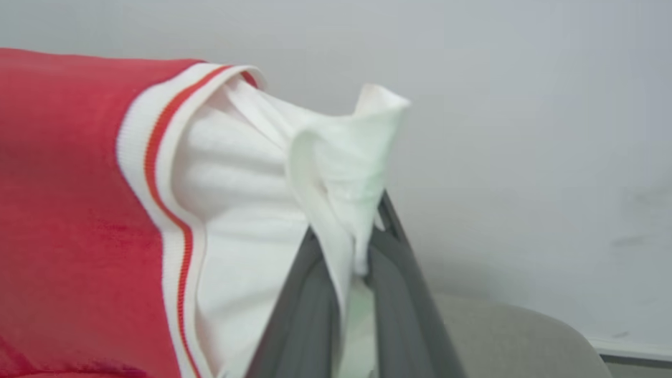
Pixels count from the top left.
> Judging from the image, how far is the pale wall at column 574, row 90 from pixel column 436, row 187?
approximately 20.7 centimetres
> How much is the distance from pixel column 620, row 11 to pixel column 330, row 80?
approximately 31.4 centimetres
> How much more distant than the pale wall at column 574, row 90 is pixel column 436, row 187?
approximately 10.9 centimetres
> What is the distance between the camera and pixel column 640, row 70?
approximately 36.5 centimetres
